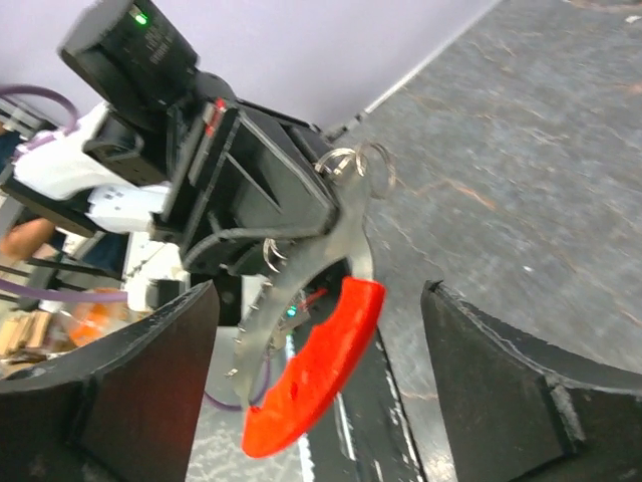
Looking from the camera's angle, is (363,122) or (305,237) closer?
(305,237)

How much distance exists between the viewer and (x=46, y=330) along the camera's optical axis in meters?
2.657

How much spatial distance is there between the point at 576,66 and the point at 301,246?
16.70 inches

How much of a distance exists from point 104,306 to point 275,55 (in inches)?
17.97

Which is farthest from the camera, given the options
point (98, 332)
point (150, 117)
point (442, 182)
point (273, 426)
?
point (98, 332)

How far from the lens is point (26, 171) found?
0.452m

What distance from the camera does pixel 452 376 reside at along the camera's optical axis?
11.5 centimetres

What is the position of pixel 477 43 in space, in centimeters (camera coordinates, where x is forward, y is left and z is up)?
(57.7, -21.1, 26.4)

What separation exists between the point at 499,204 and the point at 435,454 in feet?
0.805

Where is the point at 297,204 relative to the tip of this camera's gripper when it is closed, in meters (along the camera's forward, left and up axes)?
(0.044, 0.010, 0.034)

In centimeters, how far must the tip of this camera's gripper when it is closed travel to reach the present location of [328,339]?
1.8

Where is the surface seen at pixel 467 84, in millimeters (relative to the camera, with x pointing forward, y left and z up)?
(551, -188, 199)

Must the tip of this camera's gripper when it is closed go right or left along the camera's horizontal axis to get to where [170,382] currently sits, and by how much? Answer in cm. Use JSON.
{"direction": "left", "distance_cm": 3.5}

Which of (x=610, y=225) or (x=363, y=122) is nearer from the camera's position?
(x=610, y=225)

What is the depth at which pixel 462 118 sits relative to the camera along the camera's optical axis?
53.0cm

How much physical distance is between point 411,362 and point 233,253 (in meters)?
0.247

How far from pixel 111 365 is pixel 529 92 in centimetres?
51.9

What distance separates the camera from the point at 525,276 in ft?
1.270

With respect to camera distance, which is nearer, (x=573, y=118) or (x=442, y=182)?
(x=573, y=118)

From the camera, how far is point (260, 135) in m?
0.204

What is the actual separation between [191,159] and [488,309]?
11.64 inches

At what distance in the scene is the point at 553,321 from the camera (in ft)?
1.161

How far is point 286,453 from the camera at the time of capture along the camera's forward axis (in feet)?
1.532

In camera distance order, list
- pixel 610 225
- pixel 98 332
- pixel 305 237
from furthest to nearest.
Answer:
pixel 98 332 → pixel 610 225 → pixel 305 237

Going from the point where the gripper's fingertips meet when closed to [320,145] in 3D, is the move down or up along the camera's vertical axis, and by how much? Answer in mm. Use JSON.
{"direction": "up", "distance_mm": 67}

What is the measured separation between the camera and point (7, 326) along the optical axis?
109.70 inches

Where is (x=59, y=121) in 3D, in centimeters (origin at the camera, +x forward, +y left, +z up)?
(66.0, 39.8, 18.3)
